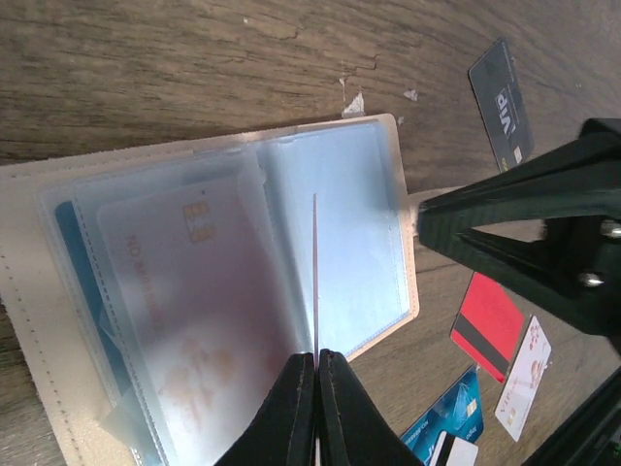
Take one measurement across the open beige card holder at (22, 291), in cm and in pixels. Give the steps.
Physical size: about 16.2 cm
Edge pixels: (14, 329), (414, 272)
Apparent size = sqrt((414 - 14)^2 + (329 - 272)^2) = 404 px
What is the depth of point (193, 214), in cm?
11.8
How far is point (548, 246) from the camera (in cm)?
16.2
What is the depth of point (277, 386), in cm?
7.3
